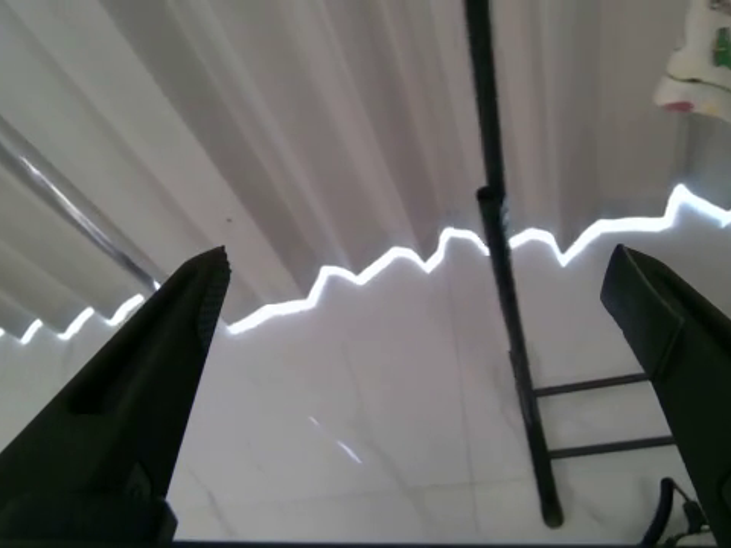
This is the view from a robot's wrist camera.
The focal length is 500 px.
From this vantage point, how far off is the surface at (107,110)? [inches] 44.7
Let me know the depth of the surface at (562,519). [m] 0.959
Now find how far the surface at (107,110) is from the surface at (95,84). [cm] 6.4
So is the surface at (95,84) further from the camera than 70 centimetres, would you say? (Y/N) Y.
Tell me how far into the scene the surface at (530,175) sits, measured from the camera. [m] 1.303
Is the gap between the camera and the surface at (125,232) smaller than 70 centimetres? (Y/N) N.
